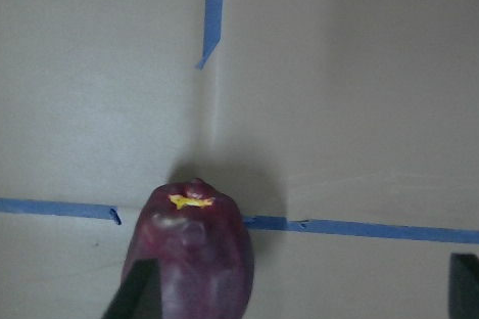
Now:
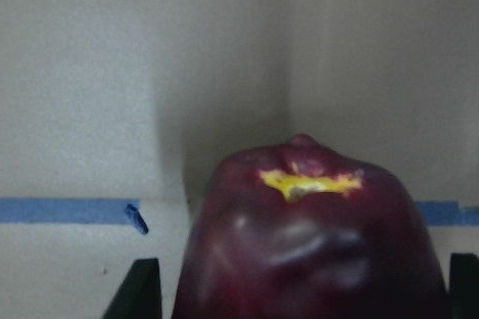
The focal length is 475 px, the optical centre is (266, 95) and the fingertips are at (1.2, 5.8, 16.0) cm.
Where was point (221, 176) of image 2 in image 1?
[152, 196]
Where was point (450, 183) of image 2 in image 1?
[281, 207]
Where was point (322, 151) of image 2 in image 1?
[205, 187]
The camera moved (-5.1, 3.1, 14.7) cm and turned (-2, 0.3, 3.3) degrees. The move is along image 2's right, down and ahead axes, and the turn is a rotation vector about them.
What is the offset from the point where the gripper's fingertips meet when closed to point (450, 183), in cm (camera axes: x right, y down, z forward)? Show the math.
Same point in image 1: (281, 207)
Lens distortion: small
With the camera's turn undone = (281, 207) rotated by (2, -0.3, -3.3) degrees = (284, 189)
Shift in x = 284 - 450 = -166 px
Pixels from centre = 284 - 266 = 18 px
Depth = (focal length · move right - pixels from centre · move ahead) / shift = (475 · (-5.1) - 18 · 14.7) / (-166) = (-2422.5 - 264.6) / (-166) = -2687.1 / (-166) = 16.2 cm
Right of the camera = (x - centre x) · depth / focal length = (450 - 266) · 16.2 / 475 = 6.3 cm
Down from the camera = (y - centre y) · depth / focal length = (183 - 95) · 16.2 / 475 = 3.0 cm
Offset = (right, down, depth) - fingertips = (6.3, 3.0, 16.2) - (1.2, 5.8, 16.0) = (5.1, -2.8, 0.2) cm
Between the fingers? no
